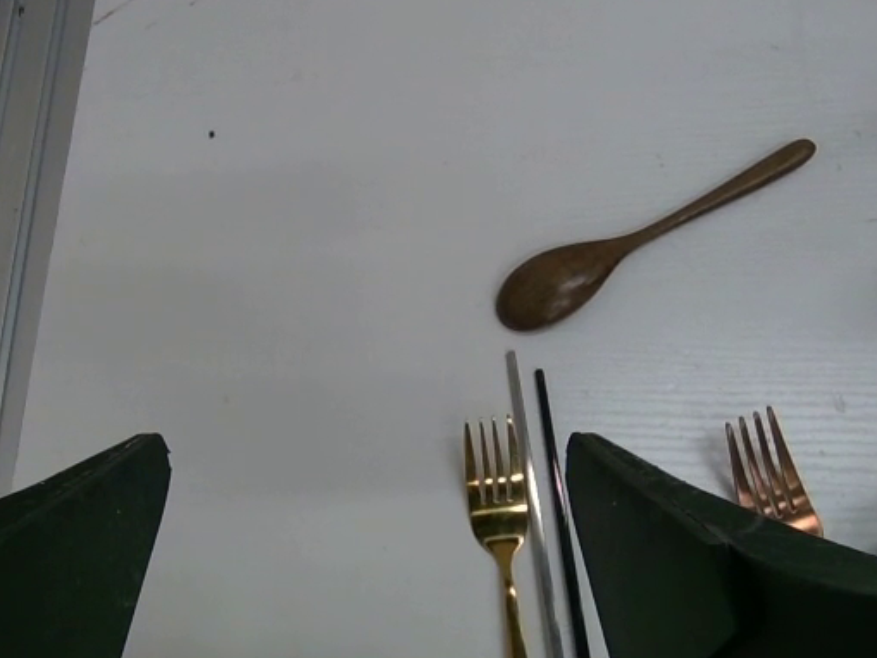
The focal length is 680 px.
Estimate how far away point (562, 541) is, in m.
0.275
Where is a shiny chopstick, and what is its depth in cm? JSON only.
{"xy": [552, 638], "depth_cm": 26.7}
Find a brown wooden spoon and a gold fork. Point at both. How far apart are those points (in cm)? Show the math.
Brown wooden spoon: pixel (548, 288), depth ≈ 29.7 cm
Gold fork: pixel (774, 491), depth ≈ 26.8 cm
Gap in the image plane ≈ 11.9 cm
Depth gap = 29.7 − 26.8 = 2.9 cm
Total distance = √(gap in the image plane² + depth gap²) = √(11.9² + 2.9²) = 12.2 cm
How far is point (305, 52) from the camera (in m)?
0.361
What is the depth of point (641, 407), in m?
0.288
